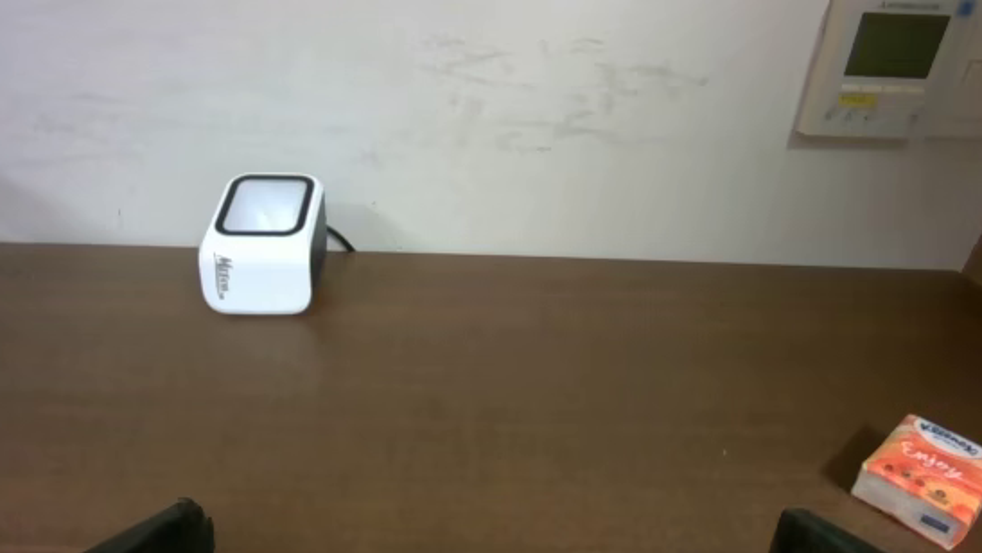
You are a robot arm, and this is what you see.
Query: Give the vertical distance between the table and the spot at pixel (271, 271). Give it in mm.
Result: Roughly 41 millimeters.
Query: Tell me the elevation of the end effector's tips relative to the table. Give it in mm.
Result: Roughly 169 millimeters.
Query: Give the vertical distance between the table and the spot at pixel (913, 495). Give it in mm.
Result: Roughly 22 millimeters.
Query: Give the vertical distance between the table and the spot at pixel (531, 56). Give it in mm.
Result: Roughly 199 millimeters.
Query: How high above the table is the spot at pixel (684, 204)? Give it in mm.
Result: Roughly 65 millimeters.
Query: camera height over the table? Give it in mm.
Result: Roughly 246 millimeters.
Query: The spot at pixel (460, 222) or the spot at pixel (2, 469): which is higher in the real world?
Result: The spot at pixel (460, 222).
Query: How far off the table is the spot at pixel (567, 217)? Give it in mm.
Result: Roughly 45 millimeters.
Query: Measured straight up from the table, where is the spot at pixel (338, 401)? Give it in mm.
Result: Roughly 0 millimeters.
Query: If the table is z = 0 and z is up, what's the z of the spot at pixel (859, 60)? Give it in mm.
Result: Roughly 211 millimeters.
